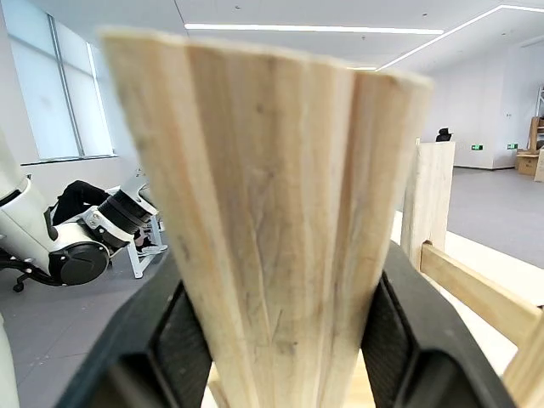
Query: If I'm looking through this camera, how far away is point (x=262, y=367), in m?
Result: 0.074
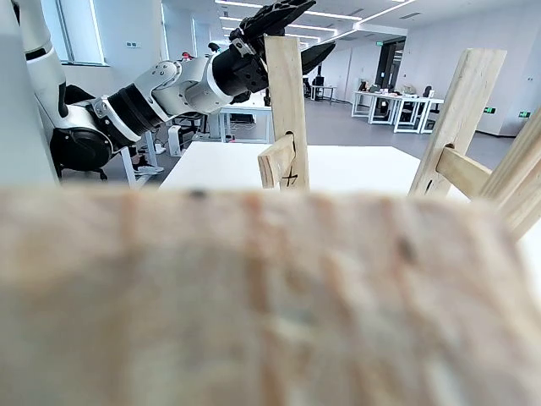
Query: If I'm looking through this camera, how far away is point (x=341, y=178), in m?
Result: 0.587
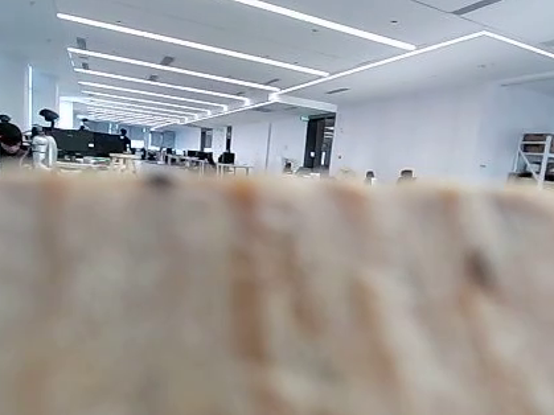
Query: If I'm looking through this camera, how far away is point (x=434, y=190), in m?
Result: 0.064
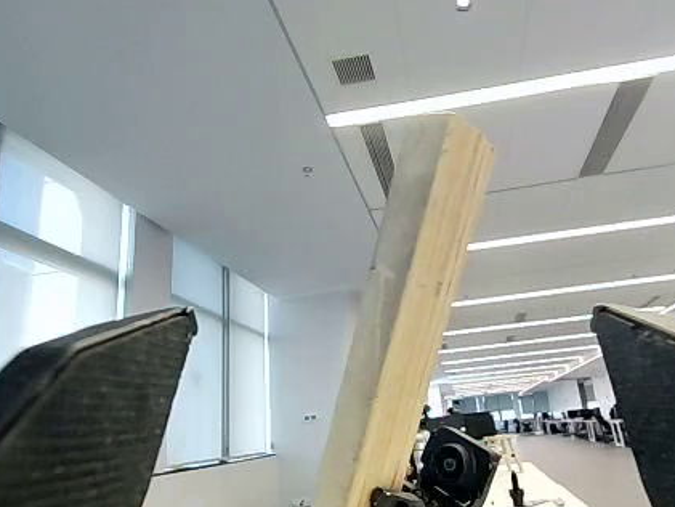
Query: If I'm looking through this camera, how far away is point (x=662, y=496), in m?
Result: 0.068
